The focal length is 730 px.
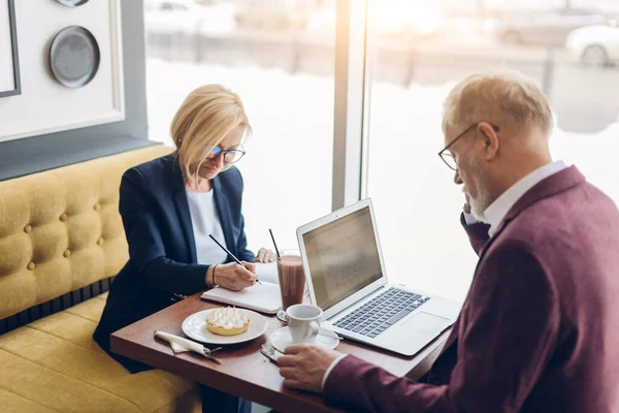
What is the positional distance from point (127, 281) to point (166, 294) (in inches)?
5.6

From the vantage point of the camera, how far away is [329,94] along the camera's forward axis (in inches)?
122

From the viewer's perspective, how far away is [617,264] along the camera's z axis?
1.51 metres

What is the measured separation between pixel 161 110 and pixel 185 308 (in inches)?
72.2

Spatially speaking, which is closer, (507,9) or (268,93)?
(507,9)

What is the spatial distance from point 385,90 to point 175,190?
3.53 feet

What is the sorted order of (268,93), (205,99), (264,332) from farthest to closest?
(268,93) > (205,99) > (264,332)

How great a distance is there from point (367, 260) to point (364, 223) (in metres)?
0.11

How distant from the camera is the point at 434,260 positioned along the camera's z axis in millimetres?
3059

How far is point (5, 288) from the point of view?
95.0 inches

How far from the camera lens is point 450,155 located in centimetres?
170

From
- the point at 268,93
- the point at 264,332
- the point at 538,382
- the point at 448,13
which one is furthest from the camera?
the point at 268,93

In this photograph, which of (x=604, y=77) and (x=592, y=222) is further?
(x=604, y=77)

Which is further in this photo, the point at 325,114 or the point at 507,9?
the point at 325,114

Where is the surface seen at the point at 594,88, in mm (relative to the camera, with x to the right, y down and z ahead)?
(996, -412, 2539)

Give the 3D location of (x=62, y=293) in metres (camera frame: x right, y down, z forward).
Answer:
(-0.90, 0.32, 2.64)

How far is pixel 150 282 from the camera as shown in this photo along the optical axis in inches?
89.4

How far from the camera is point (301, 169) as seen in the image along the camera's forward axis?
3.29 m

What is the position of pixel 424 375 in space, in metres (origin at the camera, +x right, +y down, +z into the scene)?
(0.29, 0.43, 1.84)

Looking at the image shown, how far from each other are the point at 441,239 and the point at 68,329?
4.92 ft

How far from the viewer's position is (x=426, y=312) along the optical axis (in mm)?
2047

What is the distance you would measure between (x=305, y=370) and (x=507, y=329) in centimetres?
46

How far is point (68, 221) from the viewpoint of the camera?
2.61 meters
